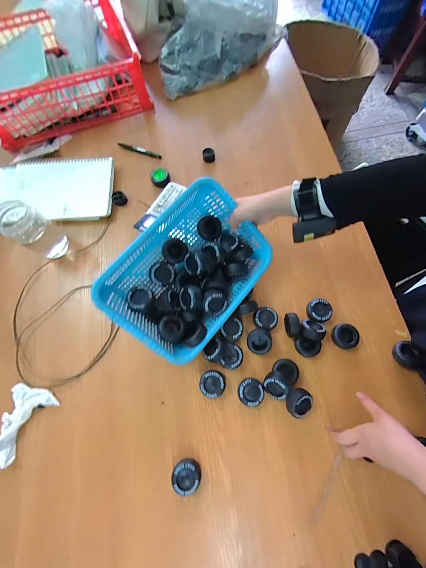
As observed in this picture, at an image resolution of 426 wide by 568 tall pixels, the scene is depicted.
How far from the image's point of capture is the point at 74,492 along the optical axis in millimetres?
466

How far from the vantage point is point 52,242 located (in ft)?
2.031

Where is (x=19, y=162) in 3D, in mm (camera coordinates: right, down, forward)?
(-526, -336, 677)

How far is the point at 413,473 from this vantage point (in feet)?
1.062

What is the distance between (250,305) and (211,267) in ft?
0.369

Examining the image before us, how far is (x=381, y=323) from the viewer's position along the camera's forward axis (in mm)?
520

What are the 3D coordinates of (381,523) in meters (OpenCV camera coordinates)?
(0.298, 0.419, 0.426)

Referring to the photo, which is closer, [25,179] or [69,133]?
[25,179]

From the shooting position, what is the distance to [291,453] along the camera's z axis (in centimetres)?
45.1

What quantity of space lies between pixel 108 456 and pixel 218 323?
0.318 metres

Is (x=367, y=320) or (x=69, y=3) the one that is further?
(x=69, y=3)

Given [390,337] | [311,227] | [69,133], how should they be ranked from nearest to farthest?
[311,227], [390,337], [69,133]

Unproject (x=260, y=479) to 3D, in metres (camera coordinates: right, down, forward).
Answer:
(0.087, 0.351, 0.445)

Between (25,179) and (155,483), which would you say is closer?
(155,483)

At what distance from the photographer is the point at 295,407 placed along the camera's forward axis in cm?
44.1

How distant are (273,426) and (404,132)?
1.793 metres

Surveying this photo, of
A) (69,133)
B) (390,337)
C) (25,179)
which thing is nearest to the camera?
(390,337)

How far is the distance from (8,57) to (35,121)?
0.230 metres

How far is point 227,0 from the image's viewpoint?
0.679m

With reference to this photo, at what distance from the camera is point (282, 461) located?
0.449m

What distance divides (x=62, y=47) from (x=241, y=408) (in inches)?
46.69

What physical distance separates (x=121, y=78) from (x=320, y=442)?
1.019 m

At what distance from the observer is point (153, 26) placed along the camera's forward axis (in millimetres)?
753
